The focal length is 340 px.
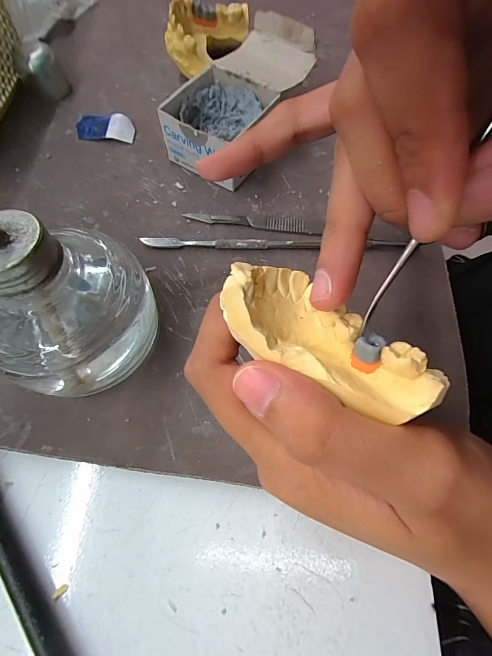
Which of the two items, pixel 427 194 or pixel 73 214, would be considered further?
pixel 73 214

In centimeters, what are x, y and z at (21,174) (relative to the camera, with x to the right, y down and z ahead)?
(-14.9, -10.2, 22.2)

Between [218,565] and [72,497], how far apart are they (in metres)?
0.07

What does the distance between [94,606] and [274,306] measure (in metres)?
0.14

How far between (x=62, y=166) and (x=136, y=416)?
6.99 inches

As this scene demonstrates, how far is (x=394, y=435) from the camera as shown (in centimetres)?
8.5

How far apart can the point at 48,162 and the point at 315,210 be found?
0.18m

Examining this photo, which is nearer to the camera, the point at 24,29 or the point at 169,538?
the point at 169,538

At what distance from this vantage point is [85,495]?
14.9 cm

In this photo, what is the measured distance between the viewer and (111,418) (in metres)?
0.16

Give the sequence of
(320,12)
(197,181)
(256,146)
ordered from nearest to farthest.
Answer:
(256,146)
(197,181)
(320,12)

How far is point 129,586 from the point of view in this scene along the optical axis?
135 millimetres

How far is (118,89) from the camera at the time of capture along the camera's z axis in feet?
0.84

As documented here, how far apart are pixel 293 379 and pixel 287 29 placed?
250 millimetres

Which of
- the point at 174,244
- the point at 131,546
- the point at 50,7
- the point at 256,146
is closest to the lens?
the point at 256,146

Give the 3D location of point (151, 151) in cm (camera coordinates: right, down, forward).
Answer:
(-6.5, -12.2, 23.2)

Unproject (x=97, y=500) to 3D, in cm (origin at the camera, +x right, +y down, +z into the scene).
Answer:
(-6.6, 7.6, 14.8)

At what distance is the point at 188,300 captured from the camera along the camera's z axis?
18.6 cm

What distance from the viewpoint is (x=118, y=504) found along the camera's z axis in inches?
5.81

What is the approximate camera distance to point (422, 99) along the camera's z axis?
0.07 m

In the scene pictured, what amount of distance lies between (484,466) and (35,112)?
1.079 ft

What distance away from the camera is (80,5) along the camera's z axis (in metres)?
0.30

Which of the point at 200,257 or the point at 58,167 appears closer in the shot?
the point at 200,257
